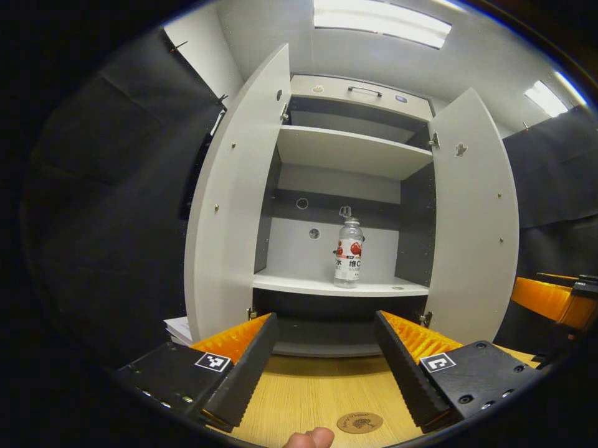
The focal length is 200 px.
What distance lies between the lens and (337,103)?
52.8cm

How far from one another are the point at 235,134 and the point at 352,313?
0.732 m

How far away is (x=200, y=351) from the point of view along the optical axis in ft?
0.247

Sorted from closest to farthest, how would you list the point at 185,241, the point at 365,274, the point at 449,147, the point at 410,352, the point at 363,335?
1. the point at 410,352
2. the point at 449,147
3. the point at 363,335
4. the point at 365,274
5. the point at 185,241

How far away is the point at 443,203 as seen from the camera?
0.415m

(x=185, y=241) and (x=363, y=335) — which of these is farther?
(x=185, y=241)

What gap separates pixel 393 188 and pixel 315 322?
651 mm

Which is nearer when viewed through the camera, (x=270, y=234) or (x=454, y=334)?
(x=454, y=334)

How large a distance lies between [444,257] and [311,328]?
0.475m

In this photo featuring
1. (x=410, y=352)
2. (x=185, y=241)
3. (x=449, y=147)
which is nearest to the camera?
(x=410, y=352)

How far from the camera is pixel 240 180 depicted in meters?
0.283

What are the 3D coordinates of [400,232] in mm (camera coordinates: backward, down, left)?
(-681, 36, -380)

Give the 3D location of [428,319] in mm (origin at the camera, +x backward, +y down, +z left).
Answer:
(-377, 284, -323)

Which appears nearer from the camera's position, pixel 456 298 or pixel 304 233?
pixel 456 298

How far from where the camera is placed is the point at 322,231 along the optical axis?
0.706 meters

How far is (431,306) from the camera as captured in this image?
15.11 inches

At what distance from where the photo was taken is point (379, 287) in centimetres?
47.1

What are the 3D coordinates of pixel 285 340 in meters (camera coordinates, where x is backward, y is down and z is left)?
(-0.471, 0.370, 0.050)

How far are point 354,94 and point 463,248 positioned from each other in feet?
1.987

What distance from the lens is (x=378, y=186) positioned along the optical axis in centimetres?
71.2

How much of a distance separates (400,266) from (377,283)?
0.178 metres

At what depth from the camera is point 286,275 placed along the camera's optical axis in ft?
1.999

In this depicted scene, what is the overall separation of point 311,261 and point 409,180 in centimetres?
50.0
